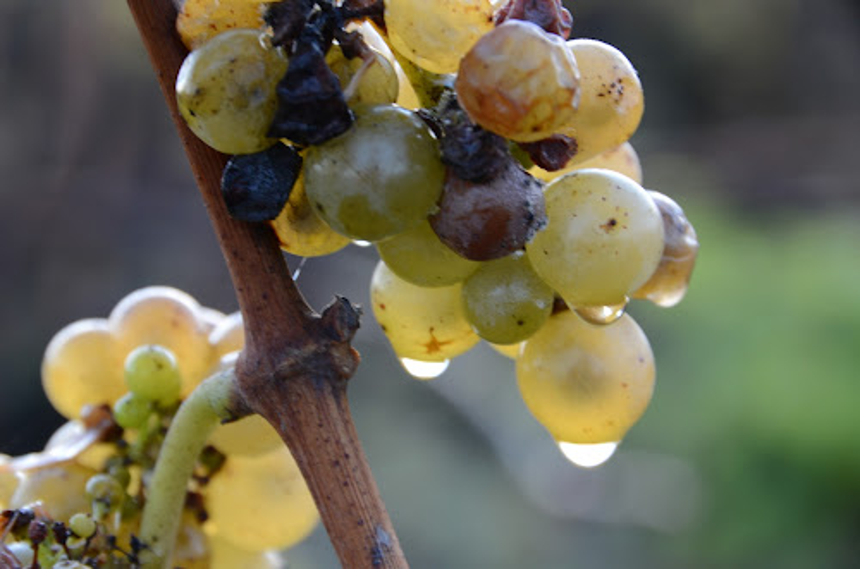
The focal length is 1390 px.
check: width of the unripe green grape at 597,238 < 0.03 meters?
=> Yep.
check: width of the blemished grape at 587,379 < 0.035 meters?
=> Yep.
